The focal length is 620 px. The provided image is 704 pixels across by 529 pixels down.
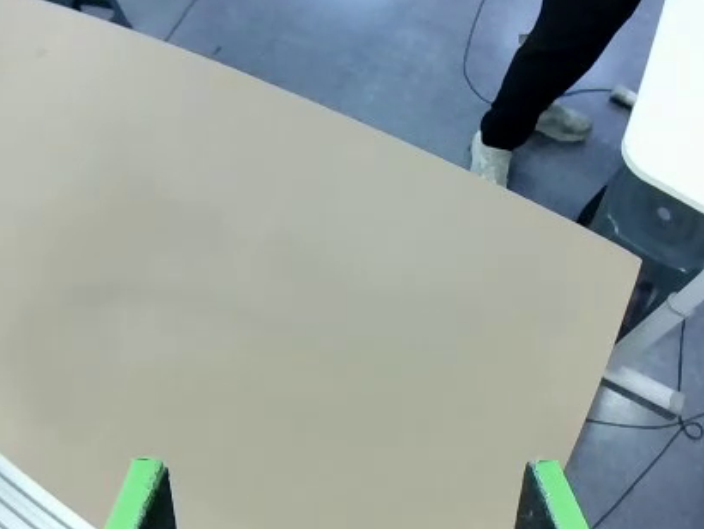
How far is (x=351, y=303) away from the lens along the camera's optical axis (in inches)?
27.83

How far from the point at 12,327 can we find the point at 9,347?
2.7 centimetres

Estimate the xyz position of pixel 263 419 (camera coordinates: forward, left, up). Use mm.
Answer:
(646, 94, -165)

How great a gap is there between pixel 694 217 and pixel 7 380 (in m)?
1.392

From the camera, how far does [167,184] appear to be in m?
0.773

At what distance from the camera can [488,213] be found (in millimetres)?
764

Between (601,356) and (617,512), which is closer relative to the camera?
(601,356)

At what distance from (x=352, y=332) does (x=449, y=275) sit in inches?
5.24

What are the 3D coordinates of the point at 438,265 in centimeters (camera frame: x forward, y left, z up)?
(73.0, -10.2, -0.1)

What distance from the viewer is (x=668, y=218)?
129.5 centimetres

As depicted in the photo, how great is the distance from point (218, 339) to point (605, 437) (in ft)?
3.988

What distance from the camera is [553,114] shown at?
6.037 feet

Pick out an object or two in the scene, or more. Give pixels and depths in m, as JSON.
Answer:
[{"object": "stool", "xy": [656, 239], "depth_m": 1.271}, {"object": "table", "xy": [227, 265], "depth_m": 0.724}]

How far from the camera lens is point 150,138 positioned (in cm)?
80.6

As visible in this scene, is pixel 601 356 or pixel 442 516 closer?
pixel 442 516

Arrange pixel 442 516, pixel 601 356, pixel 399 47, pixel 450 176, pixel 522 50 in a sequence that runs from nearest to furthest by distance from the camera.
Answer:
1. pixel 442 516
2. pixel 601 356
3. pixel 450 176
4. pixel 522 50
5. pixel 399 47

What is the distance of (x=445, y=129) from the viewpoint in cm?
192.9

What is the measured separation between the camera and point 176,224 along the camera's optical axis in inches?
29.43
